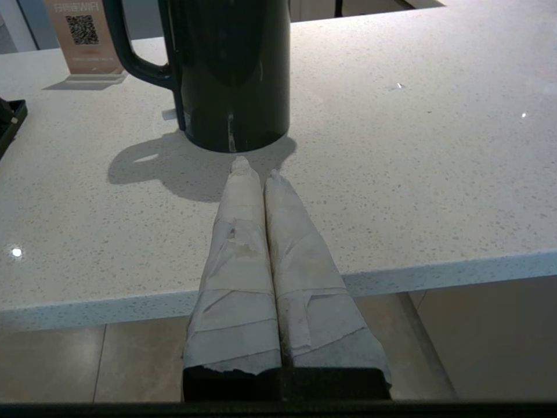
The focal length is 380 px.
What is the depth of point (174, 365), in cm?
113.1
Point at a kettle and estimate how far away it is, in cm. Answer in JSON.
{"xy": [234, 76], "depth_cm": 38.3}
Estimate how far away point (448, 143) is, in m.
0.431
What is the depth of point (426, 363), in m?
1.031
